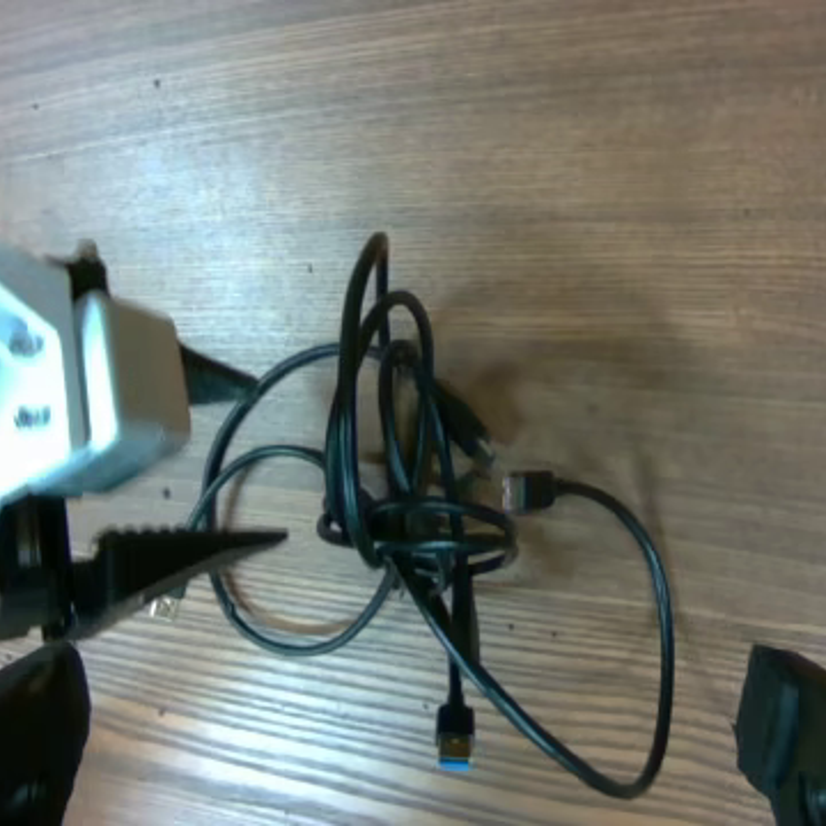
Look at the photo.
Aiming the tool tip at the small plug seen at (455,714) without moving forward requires 0.011 m to the right and 0.155 m down.
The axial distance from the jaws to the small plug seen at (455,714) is 0.141 m.
